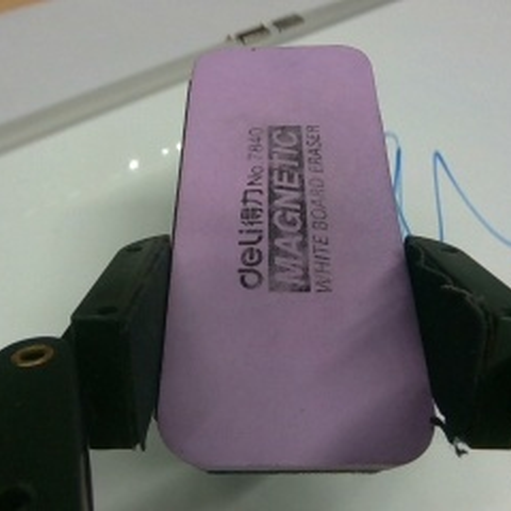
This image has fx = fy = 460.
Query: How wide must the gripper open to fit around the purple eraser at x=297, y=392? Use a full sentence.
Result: In reality, the purple eraser at x=297, y=392 is 1.8 in wide.
